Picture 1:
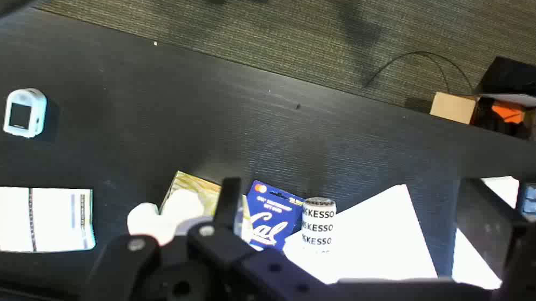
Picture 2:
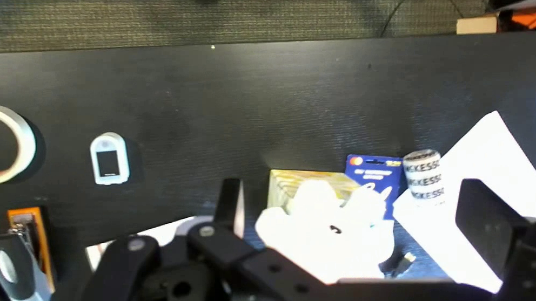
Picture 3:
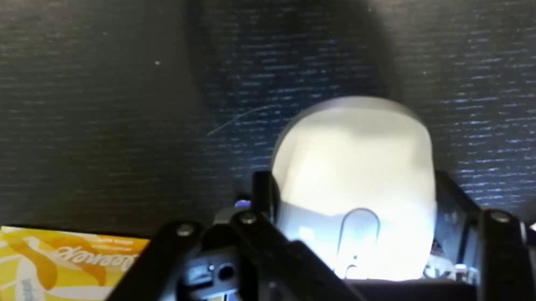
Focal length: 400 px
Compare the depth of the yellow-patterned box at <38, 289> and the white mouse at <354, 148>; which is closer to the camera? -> white mouse
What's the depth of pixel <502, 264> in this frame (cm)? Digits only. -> 9.2
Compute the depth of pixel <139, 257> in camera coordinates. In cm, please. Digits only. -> 10.3
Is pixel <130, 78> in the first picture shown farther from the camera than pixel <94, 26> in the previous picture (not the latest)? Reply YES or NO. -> NO
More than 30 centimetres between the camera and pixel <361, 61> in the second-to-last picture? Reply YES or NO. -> YES
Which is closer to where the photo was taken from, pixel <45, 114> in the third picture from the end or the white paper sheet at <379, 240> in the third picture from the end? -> pixel <45, 114> in the third picture from the end
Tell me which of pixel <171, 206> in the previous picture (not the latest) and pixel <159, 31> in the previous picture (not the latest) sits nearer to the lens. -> pixel <171, 206> in the previous picture (not the latest)
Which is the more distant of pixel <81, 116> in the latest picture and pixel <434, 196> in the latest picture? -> pixel <81, 116> in the latest picture
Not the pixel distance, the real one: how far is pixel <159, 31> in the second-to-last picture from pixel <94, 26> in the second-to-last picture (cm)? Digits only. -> 17.4
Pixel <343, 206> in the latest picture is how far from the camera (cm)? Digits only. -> 13.9
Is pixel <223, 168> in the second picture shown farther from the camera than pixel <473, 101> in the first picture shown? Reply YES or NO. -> NO
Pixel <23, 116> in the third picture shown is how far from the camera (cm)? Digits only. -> 18.0
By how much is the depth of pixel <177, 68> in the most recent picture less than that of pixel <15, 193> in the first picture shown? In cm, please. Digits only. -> 39.0
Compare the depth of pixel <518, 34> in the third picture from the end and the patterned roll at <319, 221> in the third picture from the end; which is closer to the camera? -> patterned roll at <319, 221> in the third picture from the end
